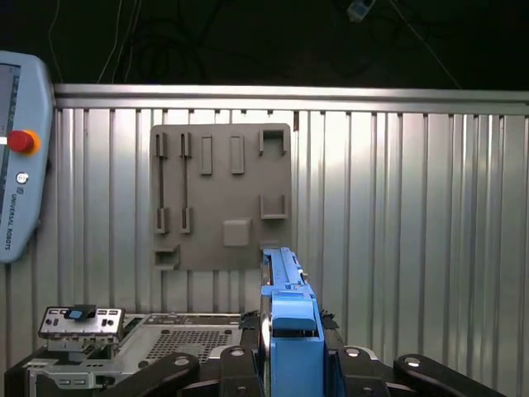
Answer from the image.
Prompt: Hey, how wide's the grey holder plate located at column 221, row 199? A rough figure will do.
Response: 21 centimeters

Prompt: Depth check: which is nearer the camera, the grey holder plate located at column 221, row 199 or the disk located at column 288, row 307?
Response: the disk

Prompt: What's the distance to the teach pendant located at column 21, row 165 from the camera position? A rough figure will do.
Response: 45 centimeters

